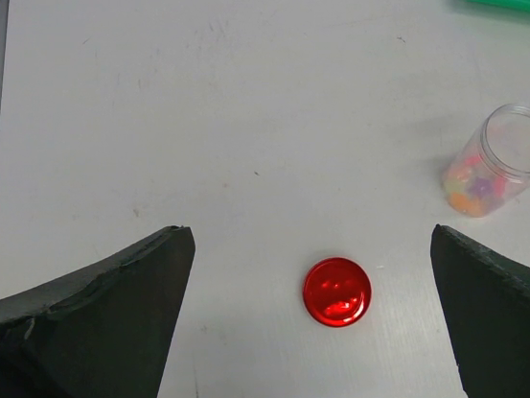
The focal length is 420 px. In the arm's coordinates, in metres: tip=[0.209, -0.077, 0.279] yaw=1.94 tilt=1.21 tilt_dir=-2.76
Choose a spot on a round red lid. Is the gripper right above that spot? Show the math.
Round red lid: at (336, 291)
Spot straight below the gripper: (322, 292)
Offset right in the picture ~ 0.013 m
Offset up in the picture ~ 0.001 m
Picture right, in the arm's axes = (cos(yaw), sin(yaw)) = (cos(1.94), sin(1.94)) = (-0.361, 0.933)
Picture up, in the arm's axes = (-sin(yaw), cos(yaw)) = (-0.933, -0.361)
Move = offset right * picture right + offset up * picture up = 0.013 * (-0.361, 0.933) + 0.001 * (-0.933, -0.361) = (-0.006, 0.012) m
Target = tip + move = (0.209, -0.077) + (-0.006, 0.012) = (0.203, -0.065) m
Distance to move = sqrt((-0.006)**2 + 0.012**2) = 0.013 m
Lined up (within 0.02 m)? 0.013 < 0.02, so yes
